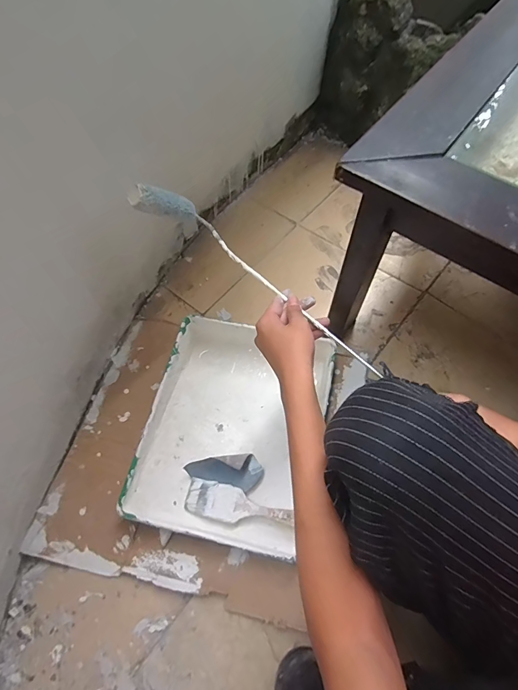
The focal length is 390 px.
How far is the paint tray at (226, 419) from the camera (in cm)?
66.3
